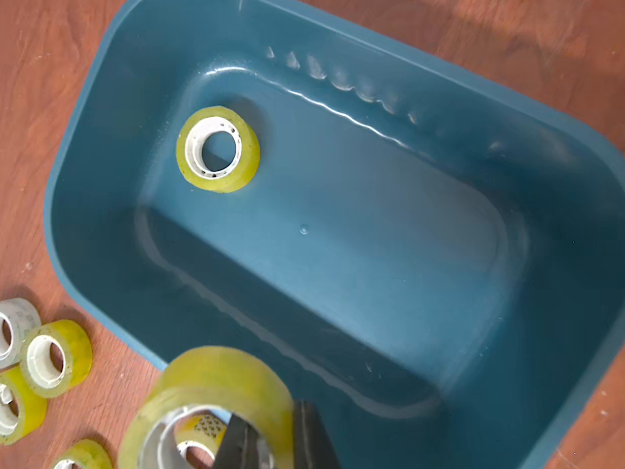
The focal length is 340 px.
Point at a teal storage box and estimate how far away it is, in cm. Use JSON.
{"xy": [439, 248], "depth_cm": 18.7}
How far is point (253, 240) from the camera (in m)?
0.214
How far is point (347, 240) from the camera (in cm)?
20.0
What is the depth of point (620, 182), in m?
0.114
